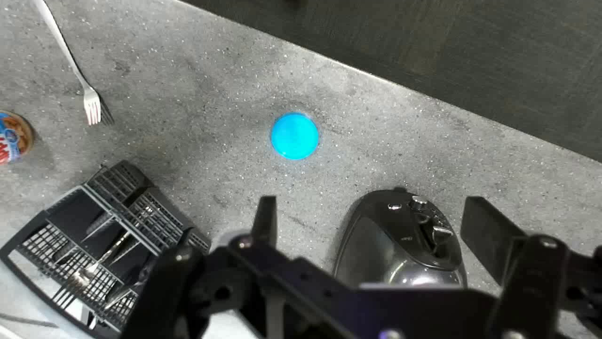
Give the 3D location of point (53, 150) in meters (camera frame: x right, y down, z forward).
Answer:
(-0.397, -0.031, 0.548)

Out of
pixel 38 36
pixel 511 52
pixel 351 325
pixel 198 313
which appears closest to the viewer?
pixel 351 325

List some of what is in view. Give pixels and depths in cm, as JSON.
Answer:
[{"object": "fork", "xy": [70, 61], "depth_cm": 49.6}]

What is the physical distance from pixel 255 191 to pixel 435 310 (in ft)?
1.68

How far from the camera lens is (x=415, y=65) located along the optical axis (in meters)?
1.54

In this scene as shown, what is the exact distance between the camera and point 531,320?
74 mm

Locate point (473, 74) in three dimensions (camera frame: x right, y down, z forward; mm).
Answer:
(768, -435, 1562)

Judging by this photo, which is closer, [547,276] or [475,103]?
[547,276]

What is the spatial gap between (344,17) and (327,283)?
1.54 meters

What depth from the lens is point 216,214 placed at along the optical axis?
600 millimetres

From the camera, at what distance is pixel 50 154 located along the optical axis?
1.804ft

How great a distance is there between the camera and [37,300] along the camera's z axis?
15.27 inches

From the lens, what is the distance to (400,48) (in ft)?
4.97

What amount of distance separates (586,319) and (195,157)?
52.4cm

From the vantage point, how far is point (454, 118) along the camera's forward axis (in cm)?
54.9

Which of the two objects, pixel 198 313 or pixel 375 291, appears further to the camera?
pixel 198 313

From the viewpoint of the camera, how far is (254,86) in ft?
1.70

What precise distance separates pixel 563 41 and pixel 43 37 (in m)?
1.86
